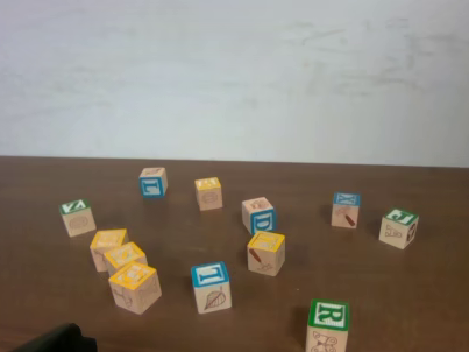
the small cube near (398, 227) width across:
3.9 cm
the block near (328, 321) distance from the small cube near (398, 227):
16.7 cm
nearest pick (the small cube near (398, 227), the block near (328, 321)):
The block
